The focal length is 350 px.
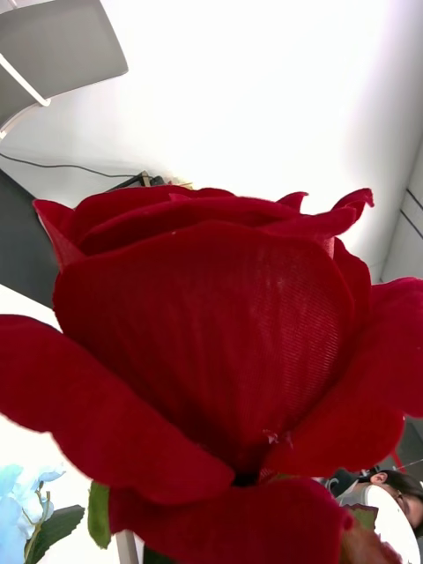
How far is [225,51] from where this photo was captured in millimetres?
1623

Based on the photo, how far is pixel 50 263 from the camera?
2.010 metres

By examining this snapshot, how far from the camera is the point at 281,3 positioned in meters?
1.503

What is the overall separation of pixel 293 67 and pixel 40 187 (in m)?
1.562

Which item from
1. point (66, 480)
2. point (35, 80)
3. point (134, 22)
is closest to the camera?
point (66, 480)

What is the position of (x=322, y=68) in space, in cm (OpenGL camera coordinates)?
(59.7, 113.2, -180.6)

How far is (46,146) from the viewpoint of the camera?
1.831 metres

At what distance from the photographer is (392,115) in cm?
217.1

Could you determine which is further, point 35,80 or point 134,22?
point 134,22

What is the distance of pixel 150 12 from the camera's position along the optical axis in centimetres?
141.5

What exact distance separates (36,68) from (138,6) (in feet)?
1.993

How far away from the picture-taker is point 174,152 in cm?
205.3

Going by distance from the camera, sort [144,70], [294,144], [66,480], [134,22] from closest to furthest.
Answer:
1. [66,480]
2. [134,22]
3. [144,70]
4. [294,144]

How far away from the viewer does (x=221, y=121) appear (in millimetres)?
1942

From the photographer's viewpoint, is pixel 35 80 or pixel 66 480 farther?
pixel 35 80

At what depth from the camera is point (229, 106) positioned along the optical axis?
1.872m

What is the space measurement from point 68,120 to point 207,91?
725 millimetres

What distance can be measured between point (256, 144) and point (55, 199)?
129.5 cm

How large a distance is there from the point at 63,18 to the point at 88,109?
0.719m

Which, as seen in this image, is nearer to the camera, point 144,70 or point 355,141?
point 144,70

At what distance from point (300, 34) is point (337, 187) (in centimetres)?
124.8

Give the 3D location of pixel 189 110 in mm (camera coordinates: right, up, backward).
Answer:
(-111, 922, -1843)

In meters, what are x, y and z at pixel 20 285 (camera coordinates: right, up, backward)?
(-0.925, -0.013, -1.681)
